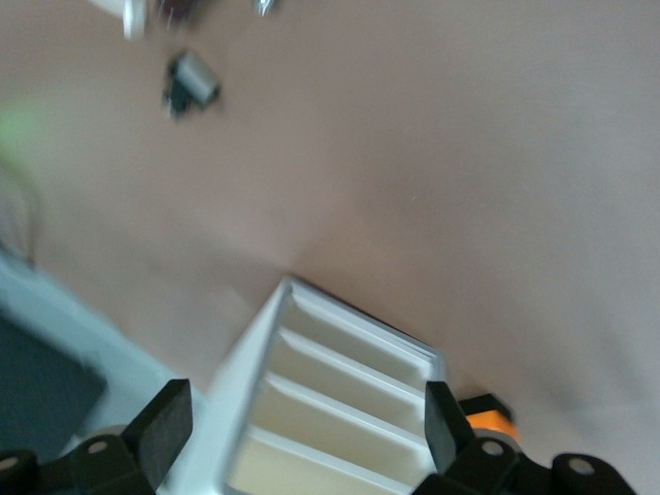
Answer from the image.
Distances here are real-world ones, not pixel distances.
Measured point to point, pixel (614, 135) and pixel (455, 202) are 15.9 cm apart.
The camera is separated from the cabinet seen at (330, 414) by 51.0 cm.
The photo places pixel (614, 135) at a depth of 37.3 cm.
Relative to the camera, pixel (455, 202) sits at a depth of 45.5 cm.
